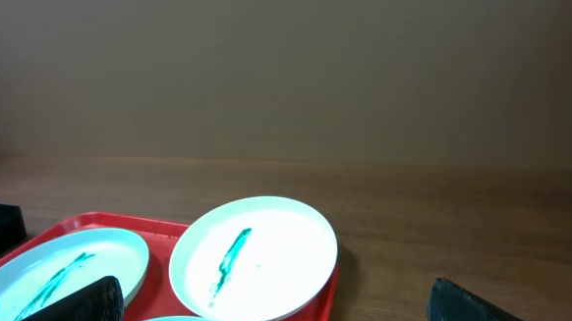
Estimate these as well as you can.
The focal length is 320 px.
the back plate near (254, 257) side relative to gripper (left/right): Left
